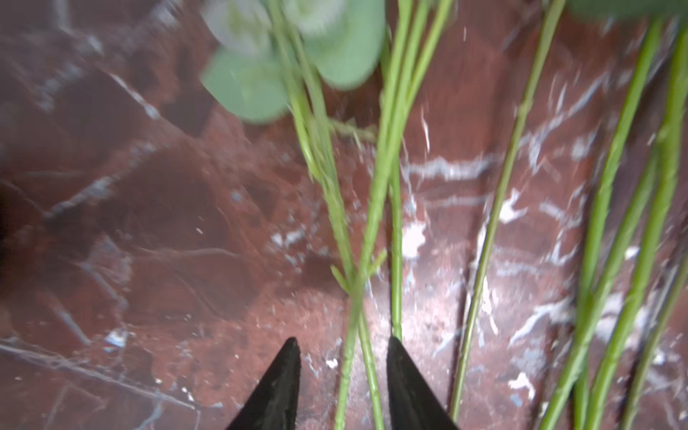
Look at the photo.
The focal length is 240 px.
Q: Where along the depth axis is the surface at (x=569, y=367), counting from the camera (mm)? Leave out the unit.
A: 125
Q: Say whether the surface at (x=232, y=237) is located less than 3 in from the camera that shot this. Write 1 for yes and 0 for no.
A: 0
